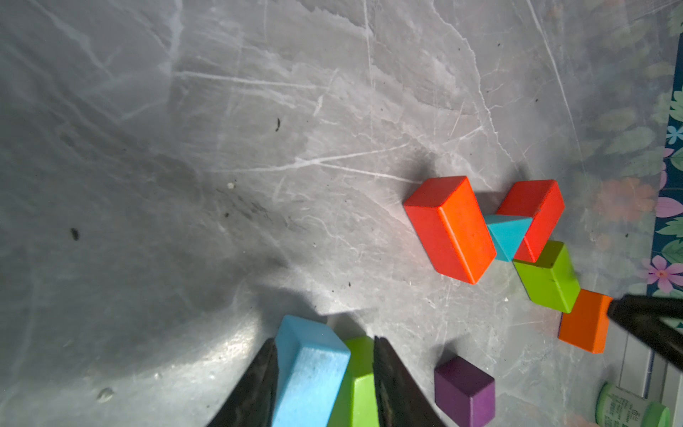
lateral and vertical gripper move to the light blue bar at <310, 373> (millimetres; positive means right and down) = (-10, +14)
